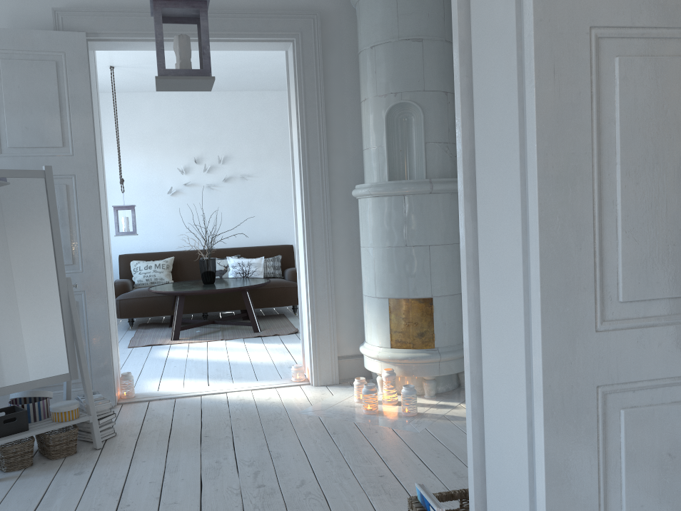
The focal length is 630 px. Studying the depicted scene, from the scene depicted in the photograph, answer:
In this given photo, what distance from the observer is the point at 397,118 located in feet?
13.0

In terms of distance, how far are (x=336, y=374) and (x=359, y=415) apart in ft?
2.41

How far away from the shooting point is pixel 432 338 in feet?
12.7

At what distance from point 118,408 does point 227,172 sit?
4.55 meters

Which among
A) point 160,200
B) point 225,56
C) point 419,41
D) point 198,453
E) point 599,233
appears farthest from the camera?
point 160,200

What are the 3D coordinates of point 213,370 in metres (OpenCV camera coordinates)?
(-1.00, 0.90, 4.95)

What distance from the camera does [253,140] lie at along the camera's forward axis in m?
8.13

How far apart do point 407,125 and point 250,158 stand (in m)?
4.49

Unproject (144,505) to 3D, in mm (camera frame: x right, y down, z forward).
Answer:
(-809, 1033, 2584)

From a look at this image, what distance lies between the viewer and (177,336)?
6.31 metres

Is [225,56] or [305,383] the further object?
[225,56]

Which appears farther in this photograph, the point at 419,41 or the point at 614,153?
the point at 419,41

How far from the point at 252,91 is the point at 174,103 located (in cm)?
99

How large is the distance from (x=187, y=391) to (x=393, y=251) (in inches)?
67.8

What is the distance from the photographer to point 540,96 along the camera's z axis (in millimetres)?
1239

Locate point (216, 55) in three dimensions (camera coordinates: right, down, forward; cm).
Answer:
(-123, -199, 631)

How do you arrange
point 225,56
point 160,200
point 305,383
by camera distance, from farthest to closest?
1. point 160,200
2. point 225,56
3. point 305,383

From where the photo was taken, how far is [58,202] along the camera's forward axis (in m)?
3.84

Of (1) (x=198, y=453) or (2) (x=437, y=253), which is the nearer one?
(1) (x=198, y=453)

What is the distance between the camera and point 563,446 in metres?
1.29

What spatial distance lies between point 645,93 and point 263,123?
717 cm

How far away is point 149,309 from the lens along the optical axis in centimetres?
699

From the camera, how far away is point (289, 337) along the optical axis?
6.16 m
